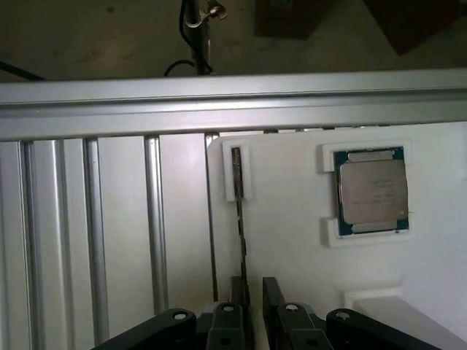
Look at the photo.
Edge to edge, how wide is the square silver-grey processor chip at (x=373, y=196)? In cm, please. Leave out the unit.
4.3

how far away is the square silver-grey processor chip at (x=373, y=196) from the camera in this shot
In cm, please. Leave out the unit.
17.7

